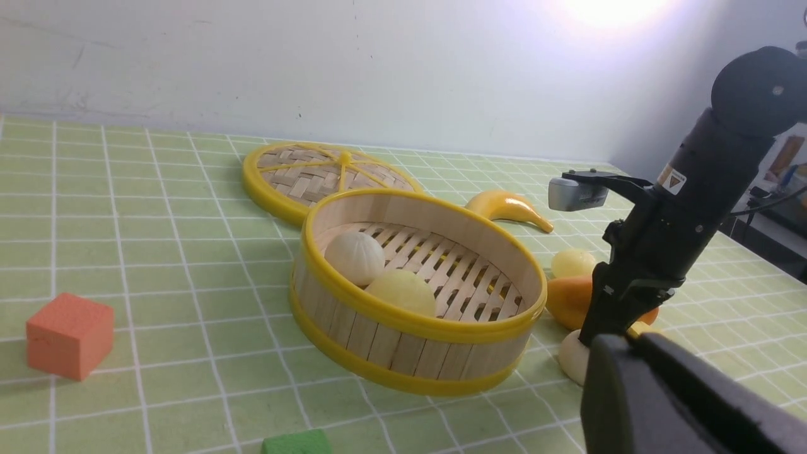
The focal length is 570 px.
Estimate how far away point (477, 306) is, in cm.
49.8
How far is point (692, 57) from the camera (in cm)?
112.9
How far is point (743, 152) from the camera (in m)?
0.384
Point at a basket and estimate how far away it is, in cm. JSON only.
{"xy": [449, 354], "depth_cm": 41.3}
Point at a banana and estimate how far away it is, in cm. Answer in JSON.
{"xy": [497, 203], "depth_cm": 72.5}
